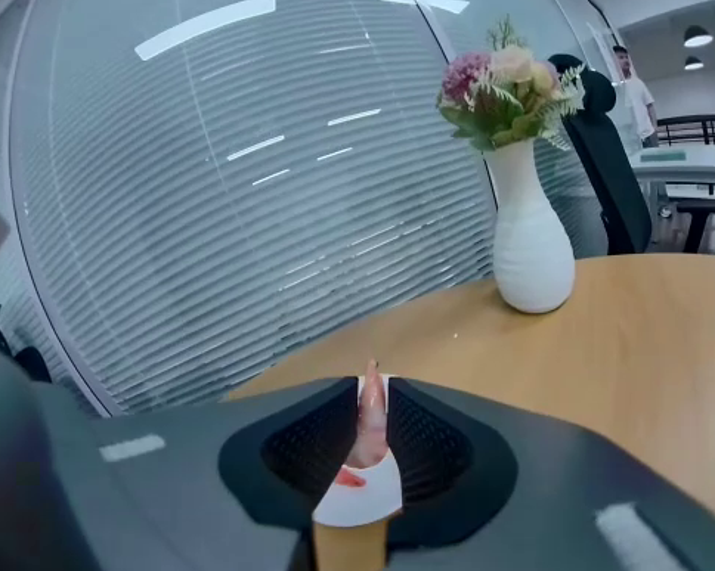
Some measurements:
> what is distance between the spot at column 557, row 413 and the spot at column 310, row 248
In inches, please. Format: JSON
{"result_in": 15.9}
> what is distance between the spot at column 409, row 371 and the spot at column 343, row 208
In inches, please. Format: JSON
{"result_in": 11.6}
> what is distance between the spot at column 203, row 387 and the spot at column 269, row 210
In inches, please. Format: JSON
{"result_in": 15.3}
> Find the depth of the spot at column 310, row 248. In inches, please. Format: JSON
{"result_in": 15.7}
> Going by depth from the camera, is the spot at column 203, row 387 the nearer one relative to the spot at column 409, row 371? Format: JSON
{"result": false}
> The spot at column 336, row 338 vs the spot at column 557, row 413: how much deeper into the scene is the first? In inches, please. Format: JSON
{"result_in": 10.5}
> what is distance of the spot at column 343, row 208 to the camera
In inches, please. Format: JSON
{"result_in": 15.6}
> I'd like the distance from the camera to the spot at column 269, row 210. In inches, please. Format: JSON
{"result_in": 14.4}
